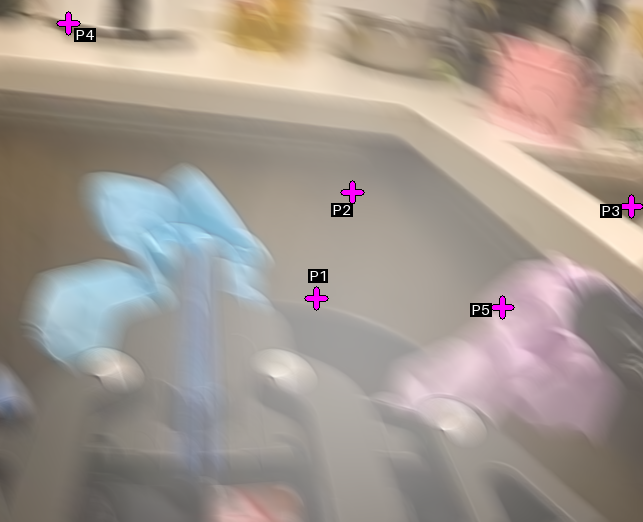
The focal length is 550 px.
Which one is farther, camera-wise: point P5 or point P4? point P4
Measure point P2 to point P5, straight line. 65.1 cm
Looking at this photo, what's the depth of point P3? 82.1 cm
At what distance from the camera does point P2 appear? 84.1 cm
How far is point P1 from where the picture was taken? 93.0 cm
